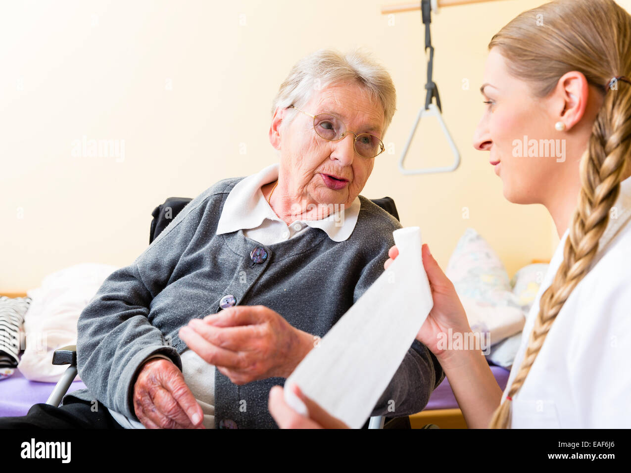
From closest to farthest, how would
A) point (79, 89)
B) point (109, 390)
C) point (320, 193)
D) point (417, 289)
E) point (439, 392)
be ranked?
point (417, 289) < point (109, 390) < point (320, 193) < point (439, 392) < point (79, 89)

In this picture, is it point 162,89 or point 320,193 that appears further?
point 162,89

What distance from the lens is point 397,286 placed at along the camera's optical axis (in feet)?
2.55

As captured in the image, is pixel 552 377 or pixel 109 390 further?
pixel 109 390

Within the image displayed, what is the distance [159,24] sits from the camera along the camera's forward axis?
2620 mm

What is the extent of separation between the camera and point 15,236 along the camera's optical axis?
8.68 ft

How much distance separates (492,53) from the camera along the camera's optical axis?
2.99 feet

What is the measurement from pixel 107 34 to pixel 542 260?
244cm

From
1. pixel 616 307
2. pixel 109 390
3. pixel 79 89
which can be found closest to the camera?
pixel 616 307

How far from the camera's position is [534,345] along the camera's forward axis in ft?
2.43

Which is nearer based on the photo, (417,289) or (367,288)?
(417,289)

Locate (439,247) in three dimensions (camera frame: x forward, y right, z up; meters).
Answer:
(2.76, 0.63, -0.05)

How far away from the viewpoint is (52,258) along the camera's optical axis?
8.73 feet

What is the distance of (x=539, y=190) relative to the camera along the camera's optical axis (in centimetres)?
86

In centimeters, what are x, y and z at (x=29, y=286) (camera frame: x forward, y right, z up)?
(267, -141, -25)

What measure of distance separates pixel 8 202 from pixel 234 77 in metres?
1.25

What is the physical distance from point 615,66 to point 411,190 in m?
1.93

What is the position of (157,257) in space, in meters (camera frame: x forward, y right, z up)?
(1.24, -0.36, -0.05)

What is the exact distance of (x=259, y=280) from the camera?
43.2 inches

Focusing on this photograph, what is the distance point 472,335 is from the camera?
0.93 meters

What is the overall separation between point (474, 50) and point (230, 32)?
47.3 inches

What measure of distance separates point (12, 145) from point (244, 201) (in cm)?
194

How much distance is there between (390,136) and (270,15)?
83 cm
